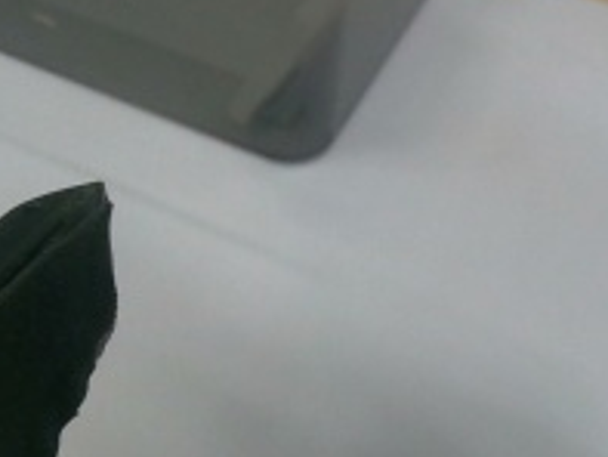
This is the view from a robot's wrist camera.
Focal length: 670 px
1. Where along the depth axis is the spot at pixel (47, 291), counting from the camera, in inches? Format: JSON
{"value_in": 2.9}
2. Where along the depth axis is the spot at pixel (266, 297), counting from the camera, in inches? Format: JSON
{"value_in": 9.5}
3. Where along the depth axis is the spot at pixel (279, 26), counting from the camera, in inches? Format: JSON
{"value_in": 8.7}
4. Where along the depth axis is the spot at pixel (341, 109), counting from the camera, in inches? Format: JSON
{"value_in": 10.8}
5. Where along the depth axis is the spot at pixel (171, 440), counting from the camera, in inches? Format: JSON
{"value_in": 8.3}
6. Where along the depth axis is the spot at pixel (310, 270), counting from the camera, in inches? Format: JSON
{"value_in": 9.8}
